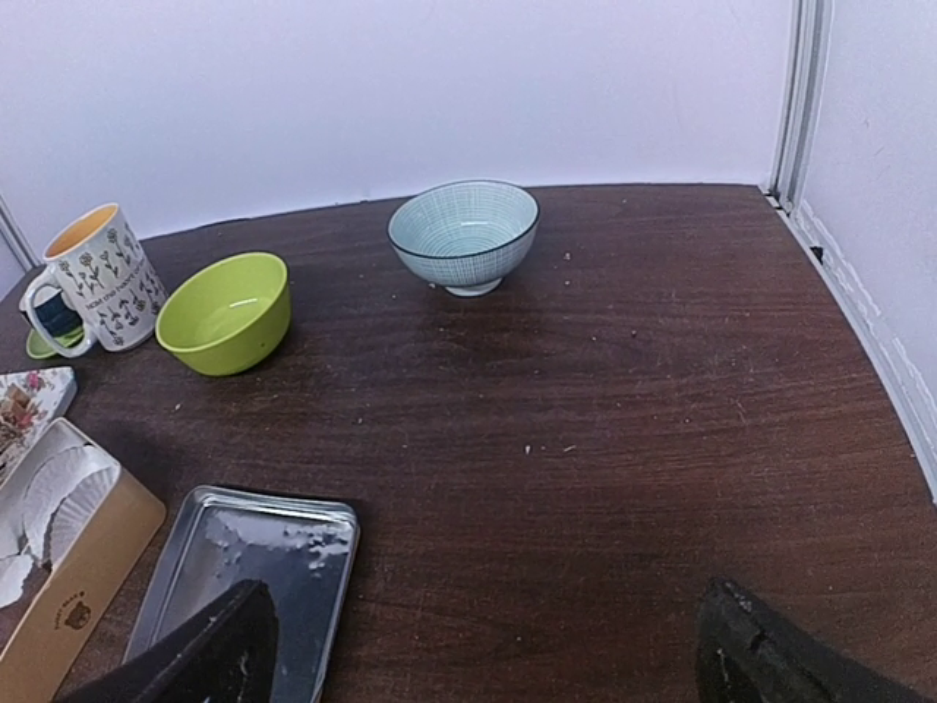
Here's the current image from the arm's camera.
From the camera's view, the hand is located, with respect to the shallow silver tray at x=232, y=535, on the right.
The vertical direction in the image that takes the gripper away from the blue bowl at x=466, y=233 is down.
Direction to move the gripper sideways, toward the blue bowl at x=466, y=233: left.
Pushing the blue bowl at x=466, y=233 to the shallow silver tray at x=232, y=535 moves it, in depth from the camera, closer
